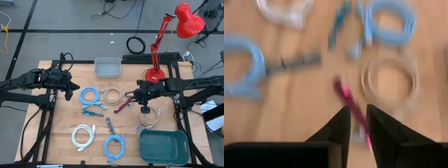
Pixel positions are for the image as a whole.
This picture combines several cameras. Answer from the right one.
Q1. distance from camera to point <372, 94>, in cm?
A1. 32.9 cm.

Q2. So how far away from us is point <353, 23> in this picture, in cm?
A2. 39.1 cm.

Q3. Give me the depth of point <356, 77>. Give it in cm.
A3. 34.2 cm.

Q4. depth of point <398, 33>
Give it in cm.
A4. 35.7 cm.

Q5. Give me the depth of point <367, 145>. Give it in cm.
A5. 29.5 cm.

